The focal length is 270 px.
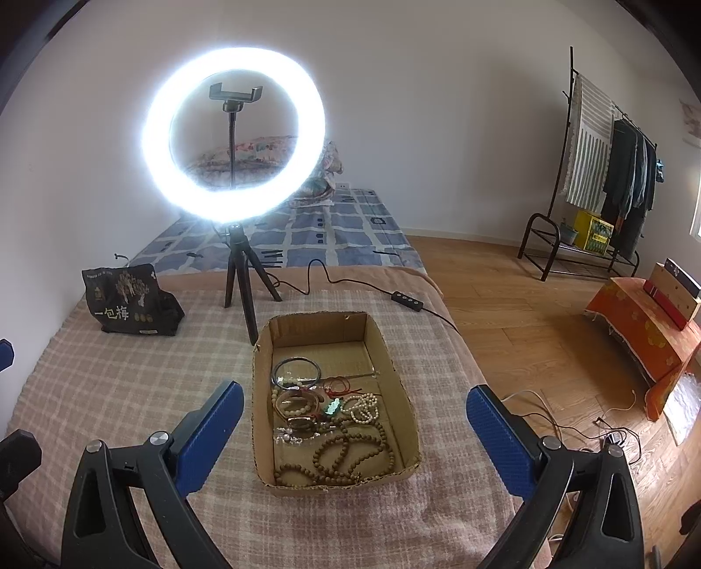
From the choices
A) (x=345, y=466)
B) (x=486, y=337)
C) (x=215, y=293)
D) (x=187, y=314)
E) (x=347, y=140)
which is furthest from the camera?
(x=347, y=140)

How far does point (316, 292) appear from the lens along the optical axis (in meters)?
0.578

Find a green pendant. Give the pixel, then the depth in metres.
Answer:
(332, 405), 0.344 metres

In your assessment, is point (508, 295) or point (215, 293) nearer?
point (215, 293)

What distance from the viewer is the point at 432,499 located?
24.9 cm

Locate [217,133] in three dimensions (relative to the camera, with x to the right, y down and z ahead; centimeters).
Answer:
(-80.5, -101.5, 121.8)

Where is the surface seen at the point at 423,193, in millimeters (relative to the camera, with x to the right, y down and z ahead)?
(460, -728, 1633)

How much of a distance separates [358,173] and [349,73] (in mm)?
665

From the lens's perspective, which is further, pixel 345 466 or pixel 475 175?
pixel 475 175

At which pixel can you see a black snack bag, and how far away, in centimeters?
[127, 301], 39.0 centimeters

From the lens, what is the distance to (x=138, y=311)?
395 millimetres

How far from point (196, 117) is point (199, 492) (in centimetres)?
155.8

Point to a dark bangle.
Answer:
[295,372]

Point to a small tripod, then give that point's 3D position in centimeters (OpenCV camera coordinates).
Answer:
[234, 135], at (-16.2, -22.9, 28.8)

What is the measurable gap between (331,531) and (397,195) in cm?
173.7

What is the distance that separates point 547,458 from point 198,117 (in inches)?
65.38

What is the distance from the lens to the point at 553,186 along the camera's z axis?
5.091 ft

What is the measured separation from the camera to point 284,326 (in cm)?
41.6

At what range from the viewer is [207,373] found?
1.232 feet

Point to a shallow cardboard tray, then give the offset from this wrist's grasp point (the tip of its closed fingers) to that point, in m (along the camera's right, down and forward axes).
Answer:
(396,381), offset (0.053, 0.060, 0.196)

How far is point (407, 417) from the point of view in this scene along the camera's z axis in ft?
0.944

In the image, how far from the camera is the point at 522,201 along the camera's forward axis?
5.397 ft

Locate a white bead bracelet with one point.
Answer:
(361, 404)
